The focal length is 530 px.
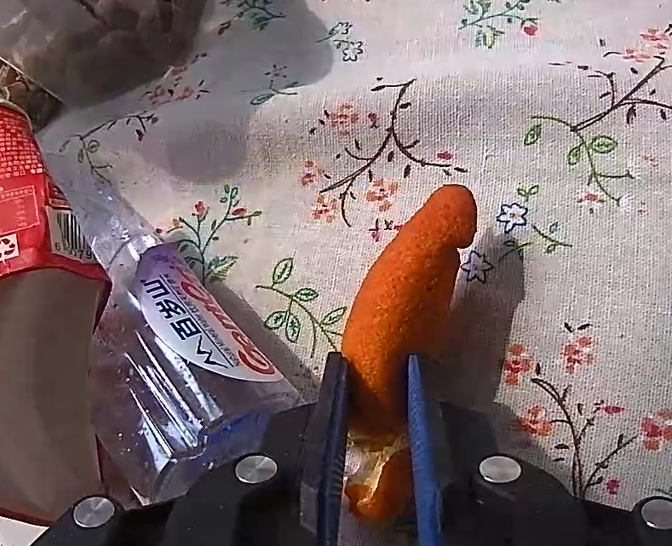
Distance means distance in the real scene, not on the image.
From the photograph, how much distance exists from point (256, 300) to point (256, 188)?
0.041 m

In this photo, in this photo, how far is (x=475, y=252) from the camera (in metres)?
0.150

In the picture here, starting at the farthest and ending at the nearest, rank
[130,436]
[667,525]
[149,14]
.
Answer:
[149,14], [130,436], [667,525]

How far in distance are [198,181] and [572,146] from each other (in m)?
0.136

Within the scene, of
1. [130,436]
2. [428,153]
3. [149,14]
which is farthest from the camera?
[149,14]

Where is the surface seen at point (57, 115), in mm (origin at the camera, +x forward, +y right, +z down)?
(257, -159, -85)

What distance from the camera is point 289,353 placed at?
0.166 m

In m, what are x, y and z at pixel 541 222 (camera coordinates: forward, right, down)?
(0.144, 0.059, -0.014)

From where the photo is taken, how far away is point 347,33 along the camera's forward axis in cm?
19.1

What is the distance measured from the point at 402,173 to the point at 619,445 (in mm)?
106

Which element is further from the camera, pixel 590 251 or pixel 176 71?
pixel 176 71

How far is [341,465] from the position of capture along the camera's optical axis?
0.297 ft

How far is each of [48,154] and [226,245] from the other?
126 mm

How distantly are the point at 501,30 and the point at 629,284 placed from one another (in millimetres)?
101

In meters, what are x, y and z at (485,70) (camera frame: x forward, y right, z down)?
(0.158, 0.048, -0.067)

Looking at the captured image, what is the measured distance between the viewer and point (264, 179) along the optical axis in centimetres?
18.6

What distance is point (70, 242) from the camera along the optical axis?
0.418 ft

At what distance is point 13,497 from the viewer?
0.129 metres

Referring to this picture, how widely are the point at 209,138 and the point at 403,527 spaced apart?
5.83 inches

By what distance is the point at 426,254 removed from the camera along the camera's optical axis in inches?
4.91

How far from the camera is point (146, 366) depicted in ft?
0.419

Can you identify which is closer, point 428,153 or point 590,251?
point 590,251

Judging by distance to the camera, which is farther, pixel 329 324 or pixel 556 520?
pixel 329 324
